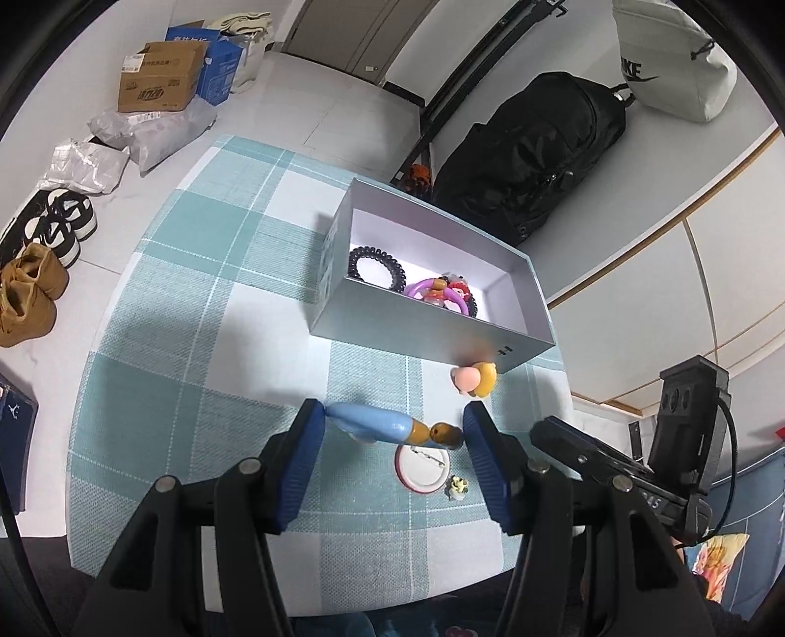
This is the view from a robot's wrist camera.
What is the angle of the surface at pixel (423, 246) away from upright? about 6°
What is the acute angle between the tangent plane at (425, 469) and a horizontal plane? about 1°
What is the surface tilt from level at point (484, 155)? about 87°
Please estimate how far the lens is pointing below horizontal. about 48°
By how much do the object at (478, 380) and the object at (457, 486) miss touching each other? about 6.7 centimetres
